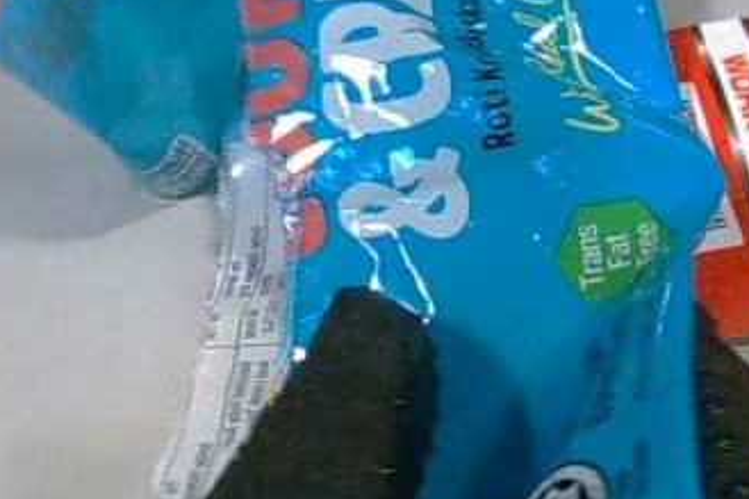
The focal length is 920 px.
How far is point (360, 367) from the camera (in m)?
0.086
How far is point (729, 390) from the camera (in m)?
0.082
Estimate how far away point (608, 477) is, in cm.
7.2
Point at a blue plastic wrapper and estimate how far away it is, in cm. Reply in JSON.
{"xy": [463, 94], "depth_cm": 12.7}
